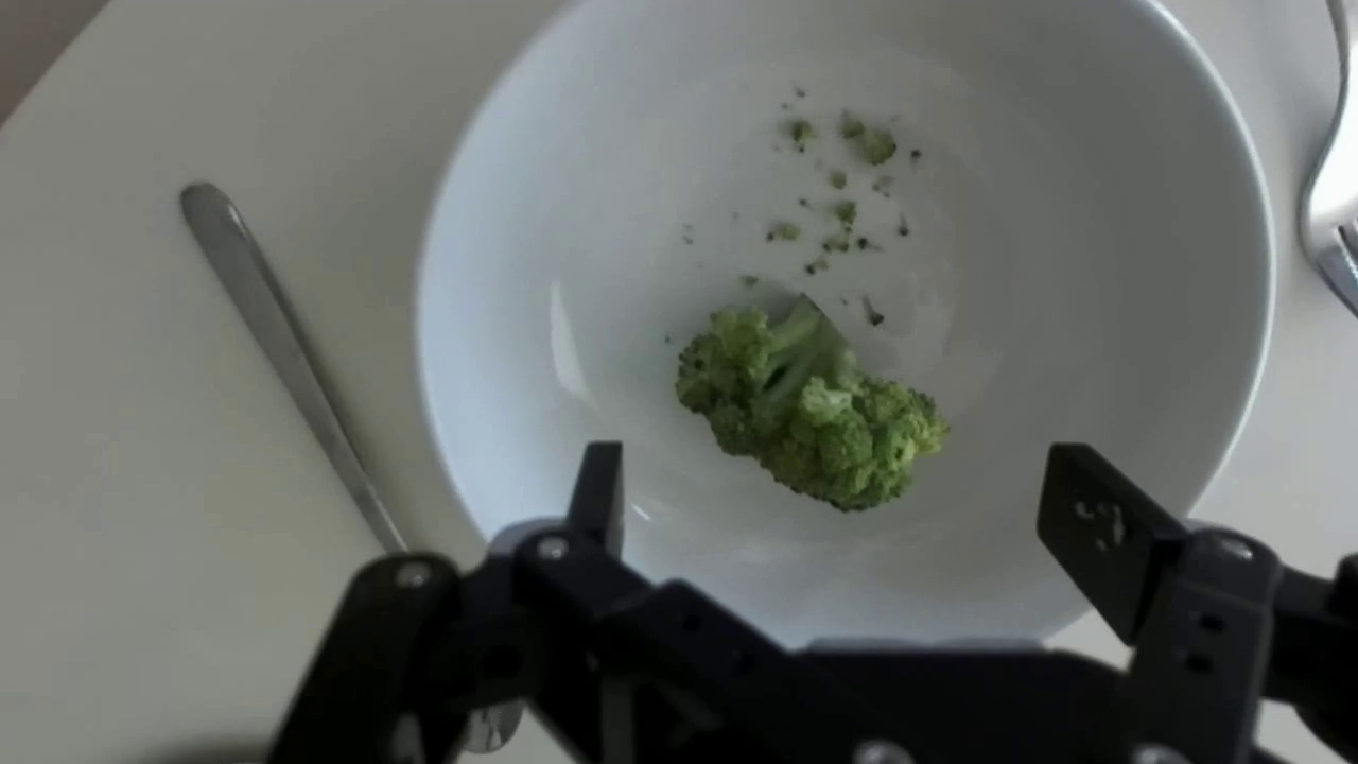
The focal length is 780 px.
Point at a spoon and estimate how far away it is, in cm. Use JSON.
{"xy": [281, 342], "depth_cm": 22.0}
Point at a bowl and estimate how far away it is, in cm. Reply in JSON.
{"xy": [1146, 266], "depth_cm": 17.9}
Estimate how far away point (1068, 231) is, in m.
0.188
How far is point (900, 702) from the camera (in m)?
0.084
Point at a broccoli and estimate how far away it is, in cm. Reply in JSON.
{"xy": [850, 435], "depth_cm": 18.2}
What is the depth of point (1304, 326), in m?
0.219
